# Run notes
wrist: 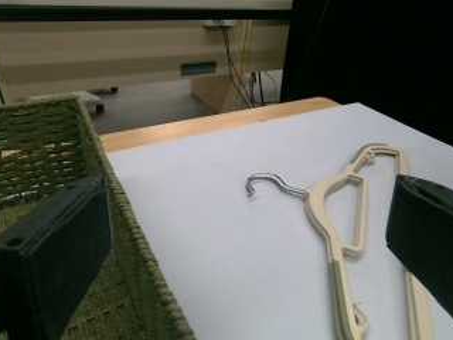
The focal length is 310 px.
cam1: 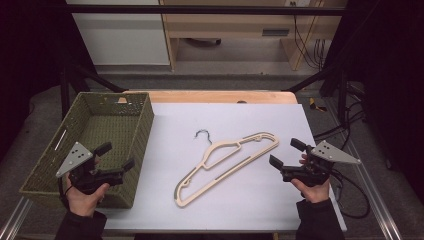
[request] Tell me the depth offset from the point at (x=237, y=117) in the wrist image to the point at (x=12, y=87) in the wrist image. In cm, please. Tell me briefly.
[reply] 56.0 cm.
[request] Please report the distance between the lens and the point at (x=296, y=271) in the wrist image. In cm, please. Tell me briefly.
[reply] Roughly 31.3 cm.
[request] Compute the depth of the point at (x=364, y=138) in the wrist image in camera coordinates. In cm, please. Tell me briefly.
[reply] 57.8 cm, roughly.
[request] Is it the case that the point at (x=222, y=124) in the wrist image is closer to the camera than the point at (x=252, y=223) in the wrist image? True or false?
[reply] False.
